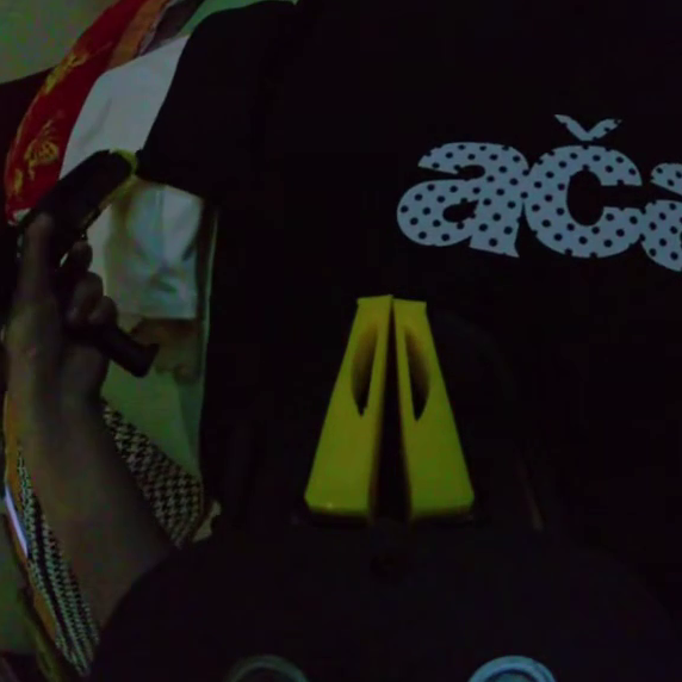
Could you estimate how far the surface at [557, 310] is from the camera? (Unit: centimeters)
Roughly 24.5 cm.
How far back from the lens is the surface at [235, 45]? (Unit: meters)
Roughly 0.346 m.
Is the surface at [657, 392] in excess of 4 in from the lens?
Yes.
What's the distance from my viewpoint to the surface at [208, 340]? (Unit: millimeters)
Roughly 427 mm.
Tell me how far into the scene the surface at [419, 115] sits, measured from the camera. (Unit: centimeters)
Roughly 29.9 cm.
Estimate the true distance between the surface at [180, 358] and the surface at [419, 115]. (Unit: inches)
Roughly 17.2 in.
